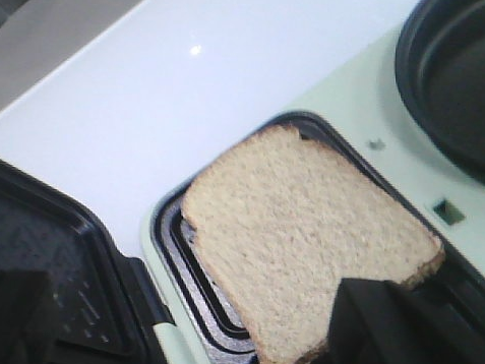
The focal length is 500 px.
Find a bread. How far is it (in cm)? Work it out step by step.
Position in the image: (287, 220)
Edges: (223, 289), (371, 182)
Size in the image = √((371 − 223)² + (289 − 182)²) = 183 px
Actual size ≈ 9.8 cm
Distance = focal length × actual size / size in the image = 500 × 9.8 / 183 = 26.8 cm
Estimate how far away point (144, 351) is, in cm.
25.8
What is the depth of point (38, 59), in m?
1.19
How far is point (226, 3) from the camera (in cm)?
51.4
